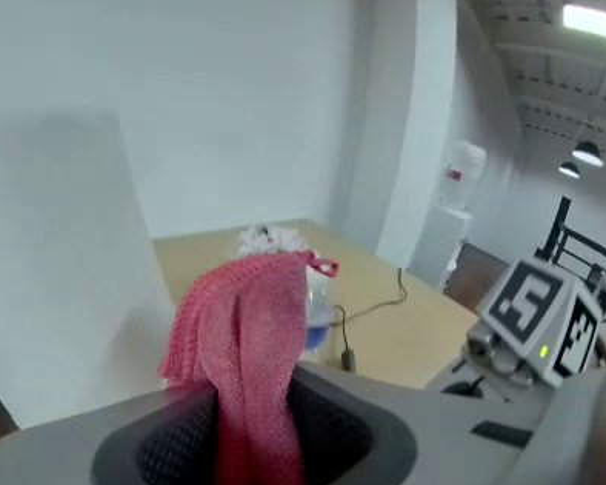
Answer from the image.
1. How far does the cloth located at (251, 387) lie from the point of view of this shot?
Around 89 mm.
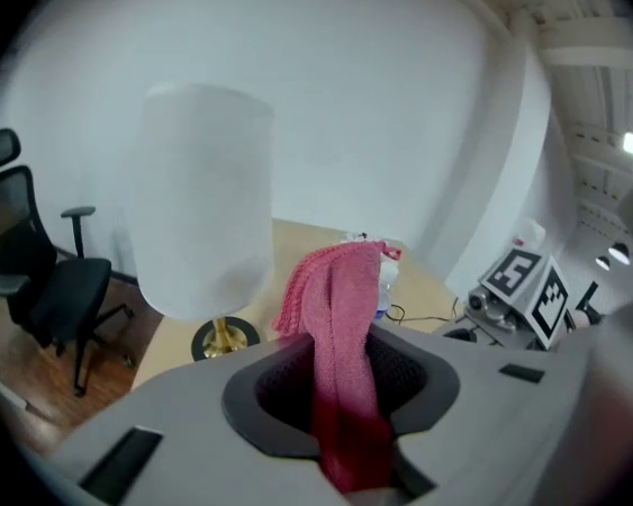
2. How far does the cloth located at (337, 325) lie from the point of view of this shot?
Around 95 mm.
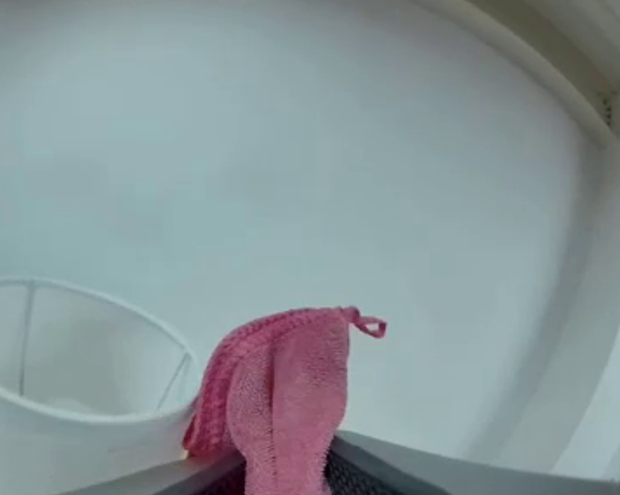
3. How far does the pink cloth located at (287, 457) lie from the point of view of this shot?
Around 75 mm.
